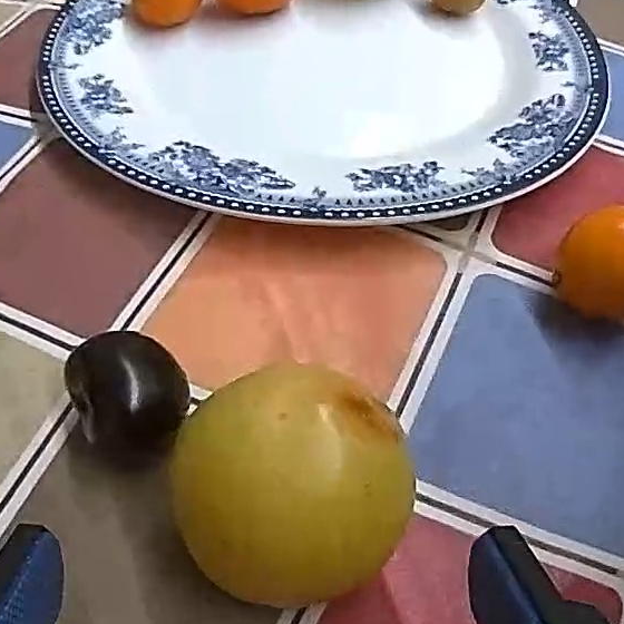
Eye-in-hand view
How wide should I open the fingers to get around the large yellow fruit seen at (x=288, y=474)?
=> 4.5 cm
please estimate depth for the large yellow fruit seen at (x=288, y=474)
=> 11.5 cm
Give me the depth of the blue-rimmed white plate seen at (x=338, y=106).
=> 22.6 cm
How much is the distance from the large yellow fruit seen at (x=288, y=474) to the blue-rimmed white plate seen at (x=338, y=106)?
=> 15.6 cm
